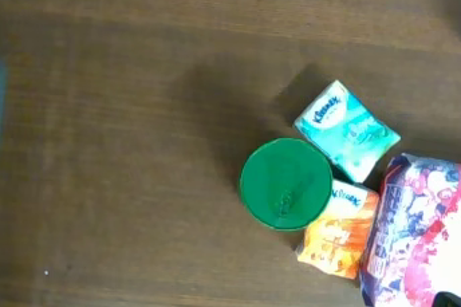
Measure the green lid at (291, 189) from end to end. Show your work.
True span ~ 6.4 cm
Edge pixels: (254, 152), (318, 216)
Apparent span = sqrt((318 - 254)**2 + (216 - 152)**2) = 91 px
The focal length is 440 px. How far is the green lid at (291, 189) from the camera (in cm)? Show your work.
Depth = focal length * true span / apparent span = 440 * 6.4 / 91 = 30.9 cm
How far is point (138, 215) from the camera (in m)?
0.397
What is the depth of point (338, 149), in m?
0.362
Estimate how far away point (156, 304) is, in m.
0.395
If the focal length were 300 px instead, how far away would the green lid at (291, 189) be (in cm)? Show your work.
Depth = focal length * true span / apparent span = 300 * 6.4 / 91 = 21.1 cm
